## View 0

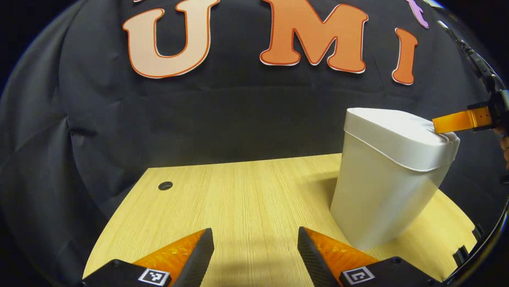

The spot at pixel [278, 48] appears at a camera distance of thirty-nine centimetres.
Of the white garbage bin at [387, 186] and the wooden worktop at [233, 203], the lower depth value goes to the white garbage bin.
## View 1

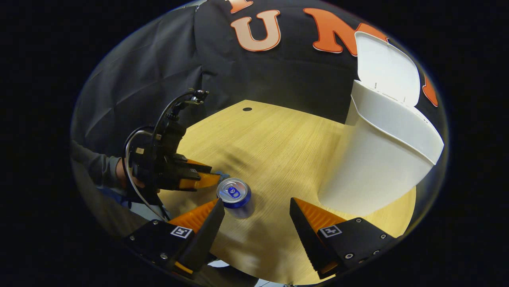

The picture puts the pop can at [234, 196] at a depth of eighteen centimetres.
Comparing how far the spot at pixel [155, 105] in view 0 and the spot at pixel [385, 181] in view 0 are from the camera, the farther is the spot at pixel [155, 105] in view 0.
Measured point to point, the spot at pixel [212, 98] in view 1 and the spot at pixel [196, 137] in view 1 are thirty-four centimetres apart.
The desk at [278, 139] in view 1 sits forty-four centimetres from the camera.
